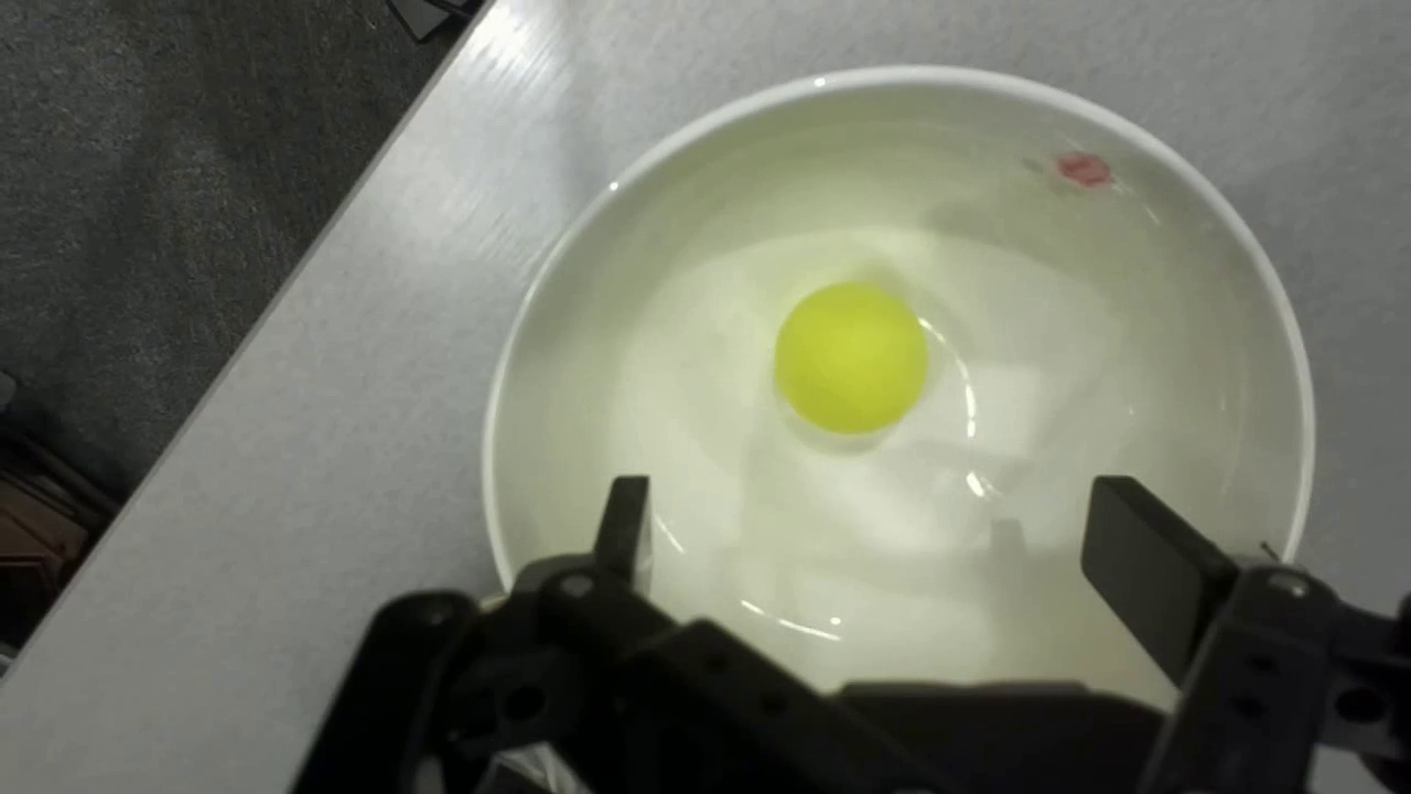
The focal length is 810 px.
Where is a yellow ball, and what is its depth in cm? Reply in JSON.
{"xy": [850, 357], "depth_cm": 20.0}
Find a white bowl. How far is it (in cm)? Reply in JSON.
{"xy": [904, 84], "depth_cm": 15.1}
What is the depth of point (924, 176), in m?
0.191
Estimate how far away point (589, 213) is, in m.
0.159
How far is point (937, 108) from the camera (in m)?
0.160
